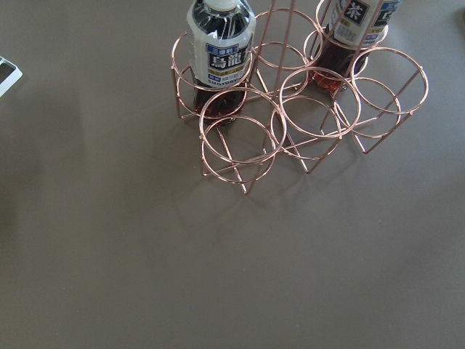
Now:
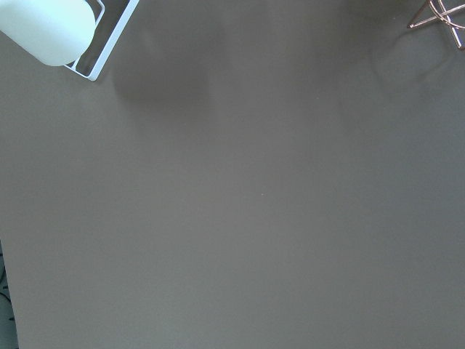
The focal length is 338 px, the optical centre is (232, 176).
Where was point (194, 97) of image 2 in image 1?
[0, 230]
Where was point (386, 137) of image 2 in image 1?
[185, 271]
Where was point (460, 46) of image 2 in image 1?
[245, 191]
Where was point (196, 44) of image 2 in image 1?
[12, 179]
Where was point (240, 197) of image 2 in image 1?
[32, 338]
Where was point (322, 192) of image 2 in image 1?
[120, 330]
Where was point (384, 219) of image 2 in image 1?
out of view
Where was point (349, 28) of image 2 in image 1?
[157, 173]
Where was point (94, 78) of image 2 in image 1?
out of view
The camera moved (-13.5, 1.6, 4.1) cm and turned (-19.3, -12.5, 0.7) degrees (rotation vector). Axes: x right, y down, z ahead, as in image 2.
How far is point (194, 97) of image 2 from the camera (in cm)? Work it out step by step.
In image 1: (0, 230)
Lens distortion: small
Corrected for the turn = (0, 230) rotated by (19.3, 12.5, -0.7) degrees = (96, 117)
Disparity in x = 96 − 194 = -98 px
Pixels from centre = 96 − 232 = -136 px
Depth = (focal length × move right − pixels from centre × move ahead) / disparity = (338 × (-13.5) − (-136) × 4.1) / (-98) = (-4563 − (-557.6)) / (-98) = -4005.4 / (-98) = 40.9 cm
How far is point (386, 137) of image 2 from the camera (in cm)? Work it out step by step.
In image 1: (185, 271)
Lens distortion: small
Corrected for the turn = (185, 271) rotated by (19.3, 12.5, -0.7) degrees = (261, 154)
Disparity in x = 261 − 386 = -125 px
Pixels from centre = 261 − 232 = 29 px
Depth = (focal length × move right − pixels from centre × move ahead) / disparity = (338 × (-13.5) − 29 × 4.1) / (-125) = (-4563 − 118.9) / (-125) = -4681.9 / (-125) = 37.5 cm
